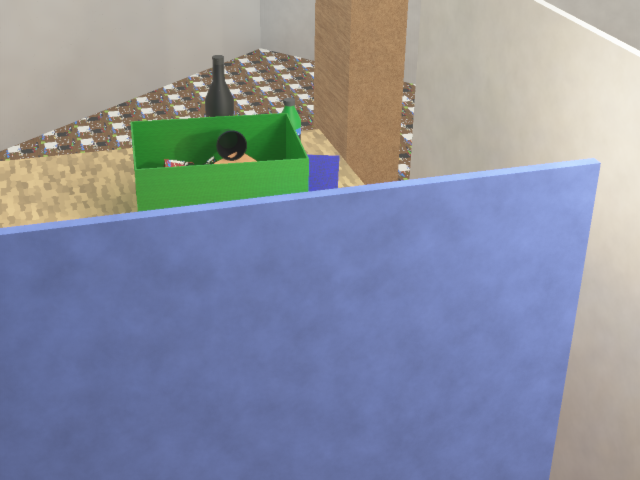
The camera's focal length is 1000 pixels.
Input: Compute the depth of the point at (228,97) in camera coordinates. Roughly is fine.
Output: 2.6 m.
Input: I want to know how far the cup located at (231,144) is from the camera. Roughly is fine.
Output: 2.5 m.
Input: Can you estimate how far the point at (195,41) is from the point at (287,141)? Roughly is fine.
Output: 3.5 m.
